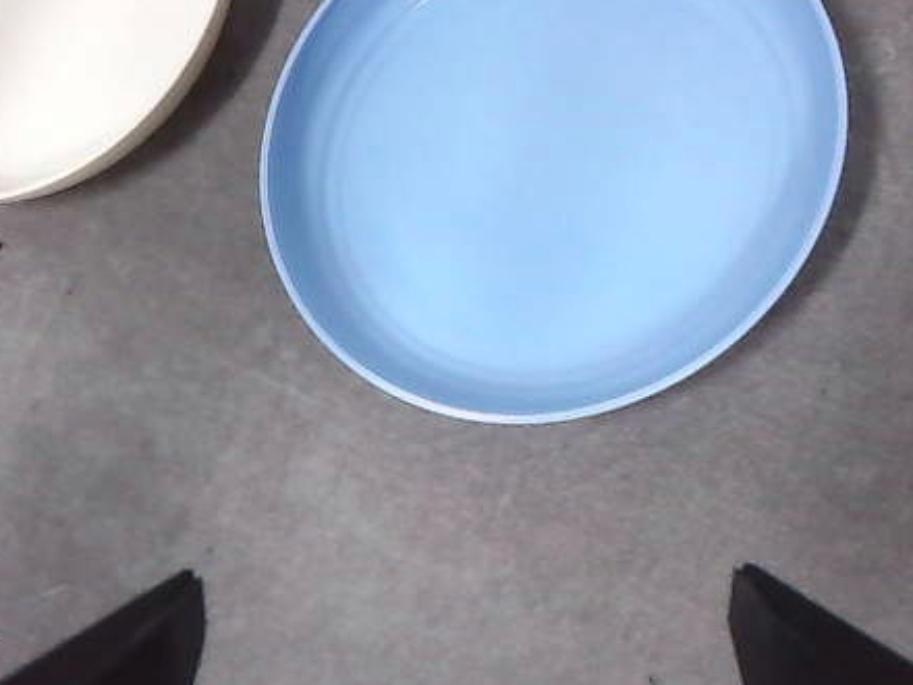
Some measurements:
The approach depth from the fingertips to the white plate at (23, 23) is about 34.5 centimeters.
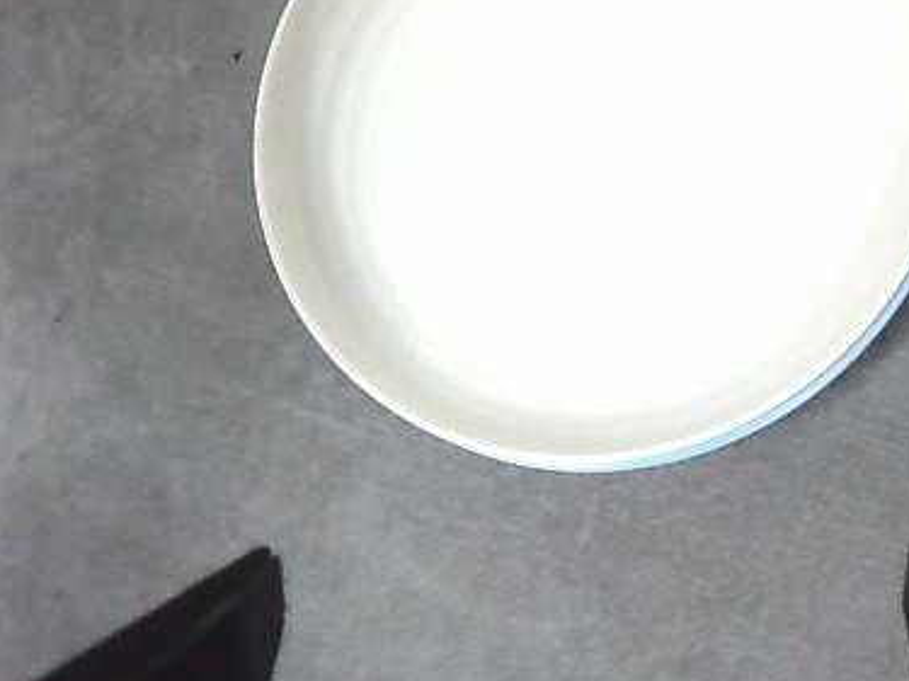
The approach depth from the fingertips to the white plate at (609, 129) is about 23.3 centimeters.
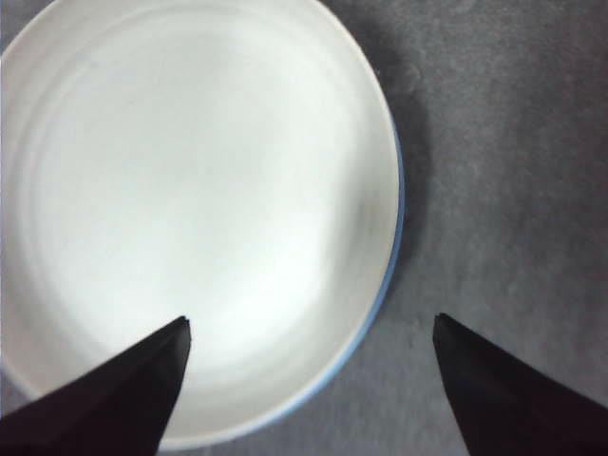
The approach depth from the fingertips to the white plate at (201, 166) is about 10.6 centimeters.
